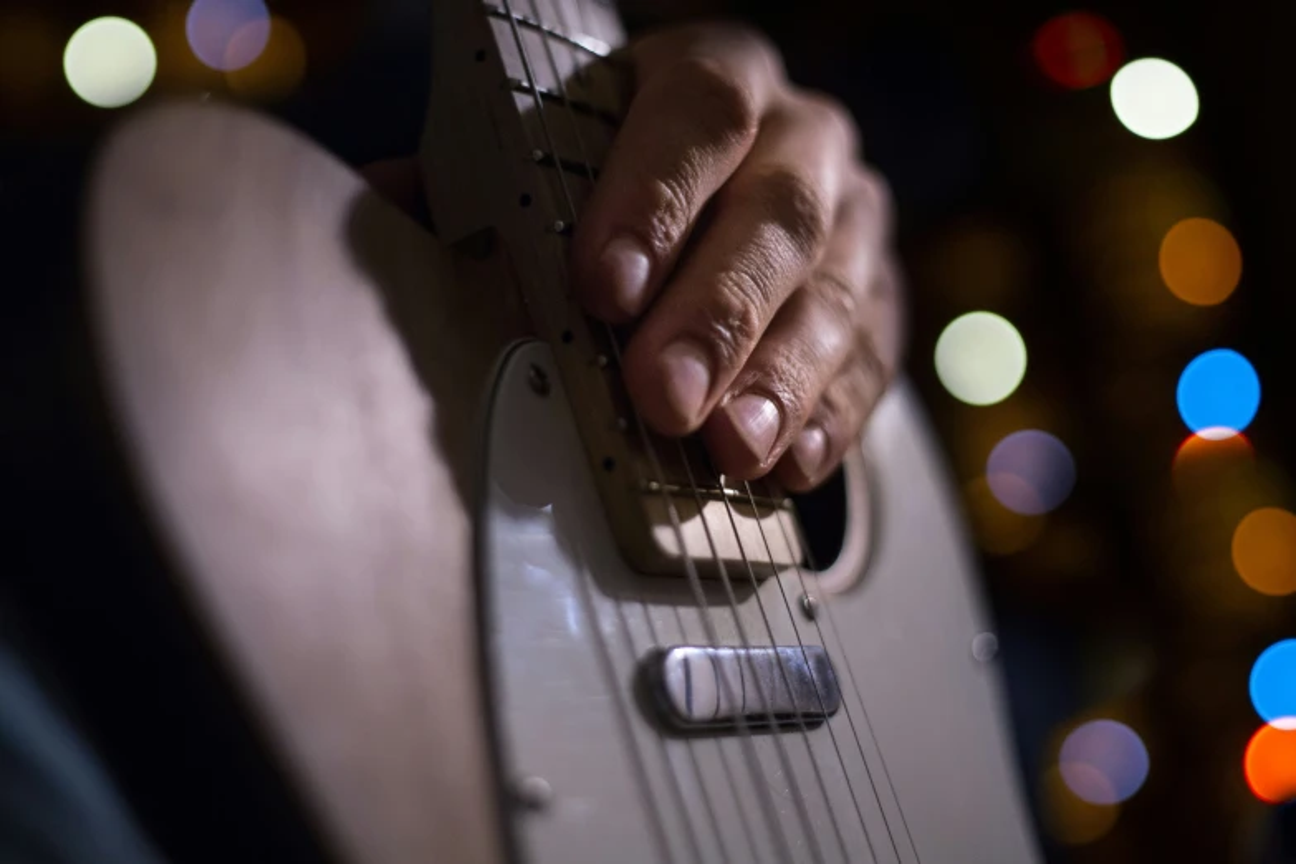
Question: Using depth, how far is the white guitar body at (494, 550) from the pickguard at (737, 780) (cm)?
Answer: 11.7 cm.

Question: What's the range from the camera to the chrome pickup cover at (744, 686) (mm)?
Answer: 561 mm.

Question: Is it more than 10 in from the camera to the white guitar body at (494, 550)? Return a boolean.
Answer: True

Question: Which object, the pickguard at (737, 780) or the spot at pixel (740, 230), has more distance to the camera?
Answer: The spot at pixel (740, 230).

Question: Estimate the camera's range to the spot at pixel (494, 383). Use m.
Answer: 0.536 m.

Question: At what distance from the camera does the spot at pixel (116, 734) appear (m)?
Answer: 0.449 m.

